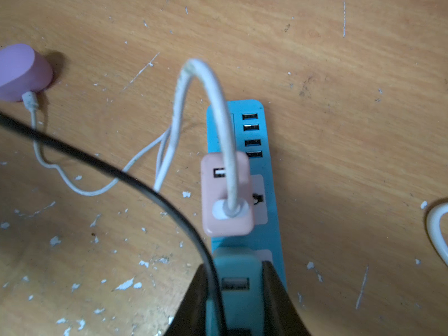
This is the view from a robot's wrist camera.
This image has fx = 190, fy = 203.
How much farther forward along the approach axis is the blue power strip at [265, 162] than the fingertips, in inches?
2.6
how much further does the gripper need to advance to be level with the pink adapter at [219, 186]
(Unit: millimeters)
14
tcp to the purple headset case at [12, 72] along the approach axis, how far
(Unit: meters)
0.133
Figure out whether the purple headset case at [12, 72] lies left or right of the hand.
left
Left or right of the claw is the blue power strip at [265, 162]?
right
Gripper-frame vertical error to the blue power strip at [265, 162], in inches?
up 1.1
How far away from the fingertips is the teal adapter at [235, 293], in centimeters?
1.7
